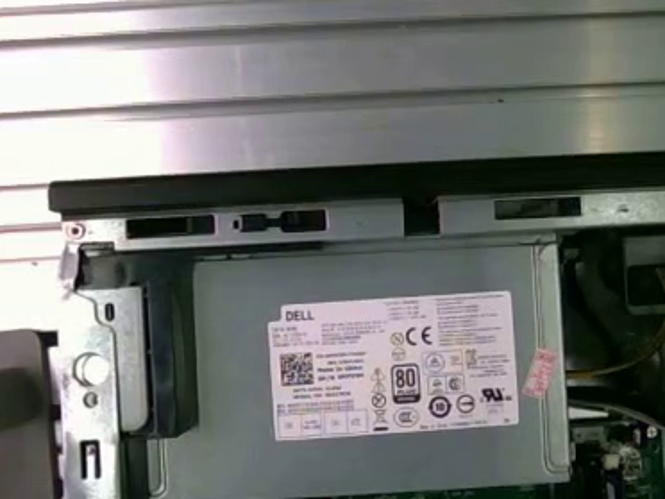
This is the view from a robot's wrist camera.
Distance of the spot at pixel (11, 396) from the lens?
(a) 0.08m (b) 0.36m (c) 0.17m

b

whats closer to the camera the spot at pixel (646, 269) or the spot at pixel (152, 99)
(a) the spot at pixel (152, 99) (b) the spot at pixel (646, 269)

b

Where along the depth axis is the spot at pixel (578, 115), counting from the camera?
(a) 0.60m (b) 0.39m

b

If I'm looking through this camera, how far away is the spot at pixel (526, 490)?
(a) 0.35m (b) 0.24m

a

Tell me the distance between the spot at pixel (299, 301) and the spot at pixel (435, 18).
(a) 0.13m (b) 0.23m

b

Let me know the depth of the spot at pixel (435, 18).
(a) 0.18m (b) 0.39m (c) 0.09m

b

